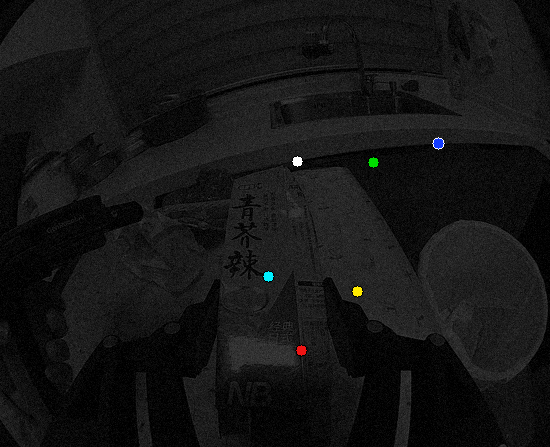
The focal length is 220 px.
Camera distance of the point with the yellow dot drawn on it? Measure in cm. About 21.1 cm.
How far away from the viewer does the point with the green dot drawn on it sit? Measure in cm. About 42.9 cm.
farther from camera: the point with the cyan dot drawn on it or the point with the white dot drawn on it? The point with the white dot drawn on it.
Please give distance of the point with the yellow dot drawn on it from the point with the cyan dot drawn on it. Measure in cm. About 14.0 cm.
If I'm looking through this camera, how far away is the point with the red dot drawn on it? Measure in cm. About 8.6 cm.
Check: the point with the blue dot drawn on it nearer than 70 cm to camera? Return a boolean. True
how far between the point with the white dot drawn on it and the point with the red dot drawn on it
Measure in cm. About 38.0 cm.
